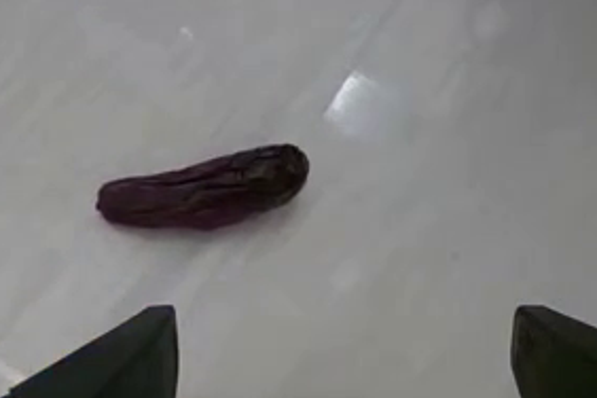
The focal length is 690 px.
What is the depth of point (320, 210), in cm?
20.5
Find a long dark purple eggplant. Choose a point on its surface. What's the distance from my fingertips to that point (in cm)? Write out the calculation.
Where the fingertips would meet: at (346, 349), depth ≈ 11.0 cm
Long dark purple eggplant: at (200, 197), depth ≈ 18.7 cm
Forward = object depth - fingertip depth = 18.7 - 11.0 = 7.7 cm
Right of the fingertips ≈ -3.3 cm
Down from the fingertips ≈ -2.8 cm
Straight-line distance = sqrt(forward^2 + right^2 + down^2) = sqrt(7.7^2 + (-3.3)^2 + (-2.8)^2) = 8.8 cm
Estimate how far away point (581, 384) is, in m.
0.088
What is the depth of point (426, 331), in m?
0.196
